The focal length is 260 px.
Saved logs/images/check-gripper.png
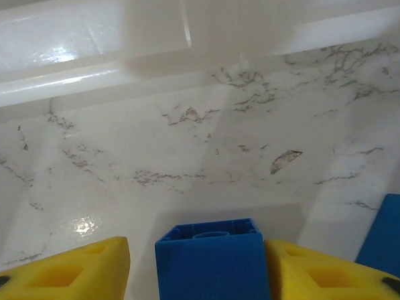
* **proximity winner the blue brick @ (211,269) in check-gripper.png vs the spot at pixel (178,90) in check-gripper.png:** blue brick @ (211,269) in check-gripper.png
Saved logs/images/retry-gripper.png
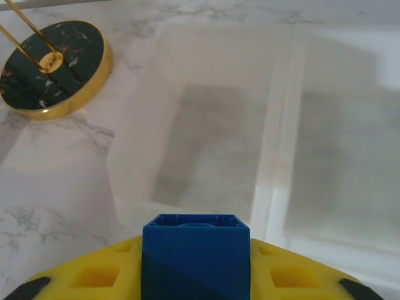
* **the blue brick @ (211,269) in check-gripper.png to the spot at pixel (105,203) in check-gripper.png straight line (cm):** 6.0
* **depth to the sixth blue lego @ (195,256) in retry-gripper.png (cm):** 7.1
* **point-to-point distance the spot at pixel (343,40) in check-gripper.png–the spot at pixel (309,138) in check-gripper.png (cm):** 4.3
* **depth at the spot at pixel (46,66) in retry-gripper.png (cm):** 33.6
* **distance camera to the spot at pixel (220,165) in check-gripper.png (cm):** 10.9
